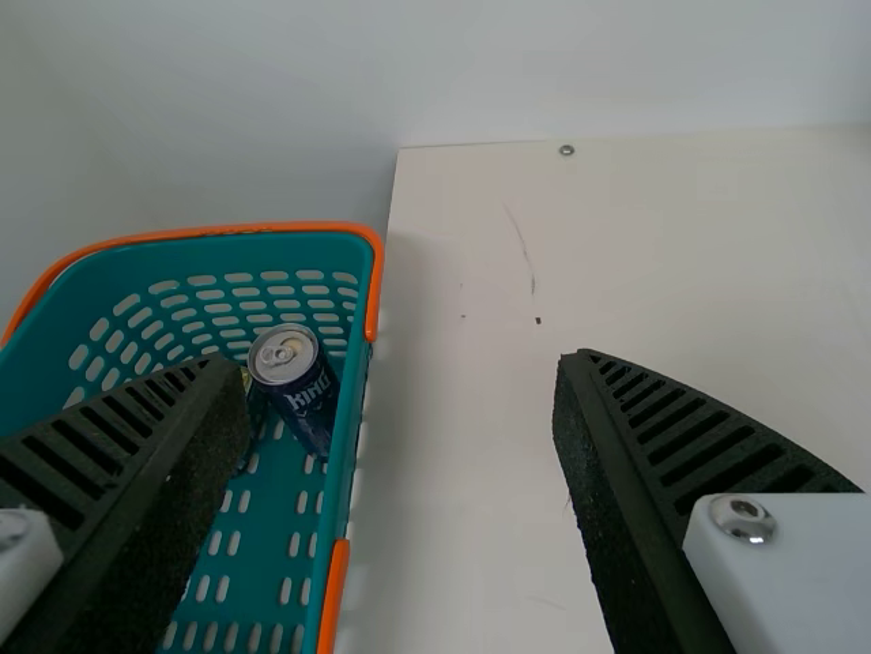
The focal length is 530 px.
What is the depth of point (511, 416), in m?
0.367
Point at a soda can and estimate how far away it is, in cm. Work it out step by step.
Pixel: (306, 398)
Edges: (277, 409), (330, 367)
Size in the image = √((330 − 277)² + (409 − 367)²) = 68 px
Actual size ≈ 5.3 cm
Depth = focal length × actual size ÷ size in the image = 530 × 5.3 ÷ 68 = 41.3 cm
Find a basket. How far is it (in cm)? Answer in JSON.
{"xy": [206, 236], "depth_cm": 45.4}
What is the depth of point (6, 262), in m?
0.479
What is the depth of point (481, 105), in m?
0.511
